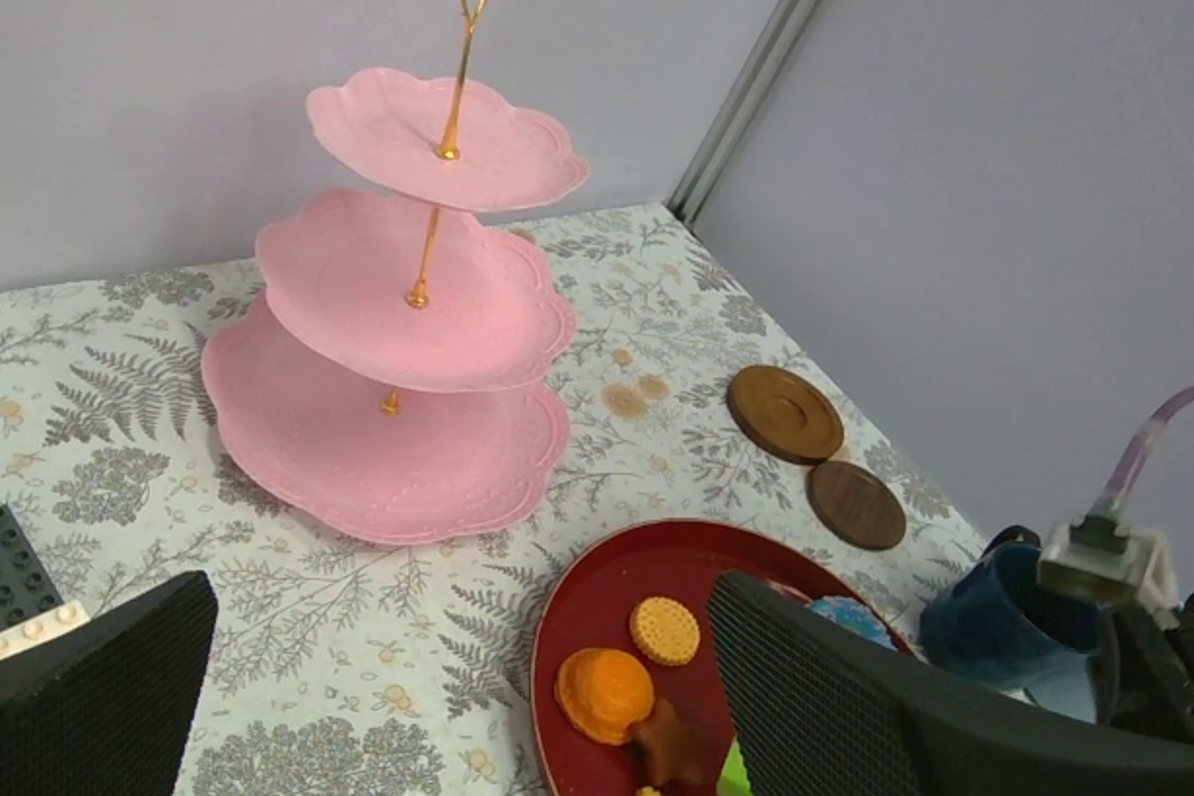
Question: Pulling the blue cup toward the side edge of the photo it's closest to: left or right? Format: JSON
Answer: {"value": "right"}

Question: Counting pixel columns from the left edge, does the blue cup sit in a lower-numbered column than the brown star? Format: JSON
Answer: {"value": "no"}

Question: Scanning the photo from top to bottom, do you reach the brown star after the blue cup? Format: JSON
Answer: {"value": "yes"}

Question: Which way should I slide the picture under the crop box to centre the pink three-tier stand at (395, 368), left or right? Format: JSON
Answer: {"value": "right"}

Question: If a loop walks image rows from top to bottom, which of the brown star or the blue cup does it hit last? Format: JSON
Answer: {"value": "the brown star"}

